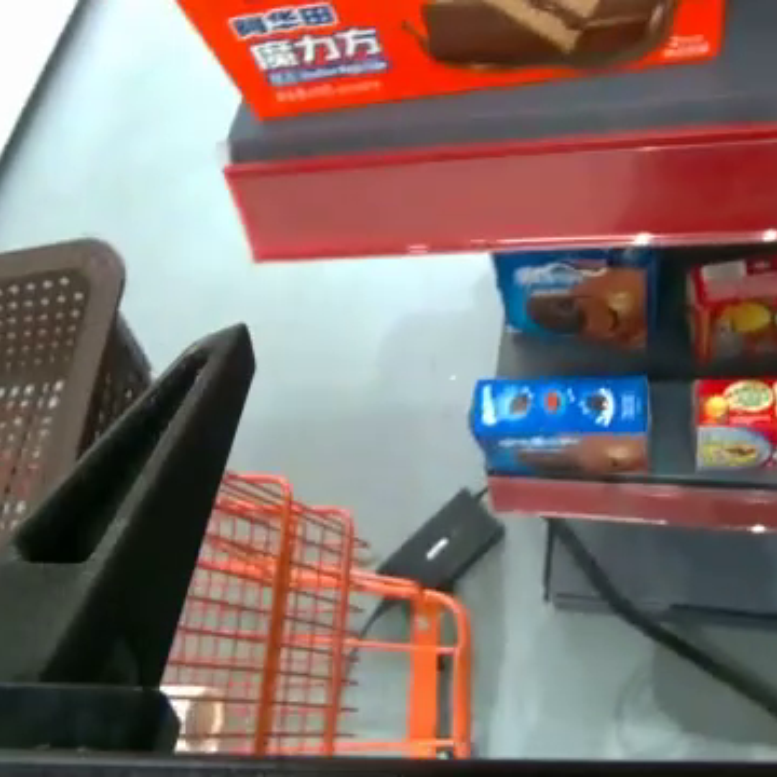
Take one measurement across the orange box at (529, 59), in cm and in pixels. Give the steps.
Physical size ≈ 16.9 cm
Edges: (219, 59), (706, 59)
Size in pixels = 706 - 219 = 487 px
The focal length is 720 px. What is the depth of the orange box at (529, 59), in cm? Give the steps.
Distance = focal length × physical size / size in pixels = 720 × 16.9 / 487 = 25.0 cm
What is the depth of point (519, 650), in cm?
93.4
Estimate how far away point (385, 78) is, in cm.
25.1
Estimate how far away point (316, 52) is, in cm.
24.5
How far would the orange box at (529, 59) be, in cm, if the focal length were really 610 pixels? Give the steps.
Distance = focal length × physical size / size in pixels = 610 × 16.9 / 487 = 21.2 cm
